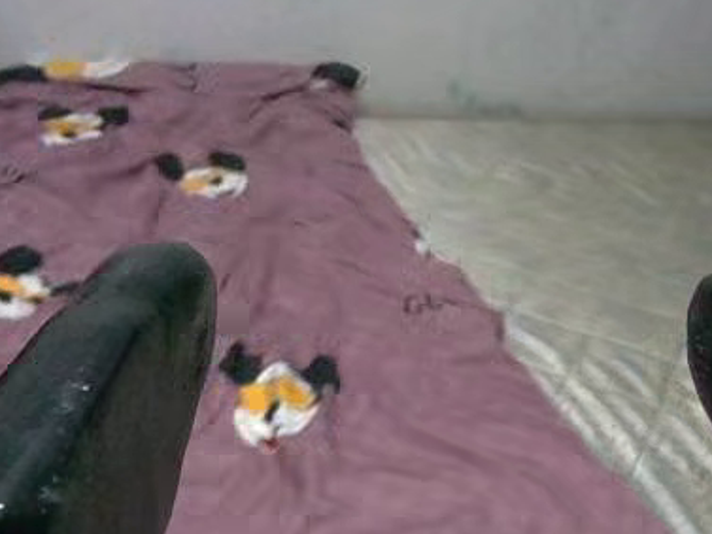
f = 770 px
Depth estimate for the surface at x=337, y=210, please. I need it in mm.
Approximately 1002 mm.

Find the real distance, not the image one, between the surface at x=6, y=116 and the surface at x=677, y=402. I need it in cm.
Around 95.6 cm, point to point.

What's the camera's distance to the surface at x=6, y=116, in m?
Around 1.113 m.

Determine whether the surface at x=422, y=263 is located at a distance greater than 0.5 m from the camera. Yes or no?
yes

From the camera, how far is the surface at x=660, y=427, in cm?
Roughly 71.5 cm.

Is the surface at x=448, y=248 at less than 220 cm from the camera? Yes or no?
yes

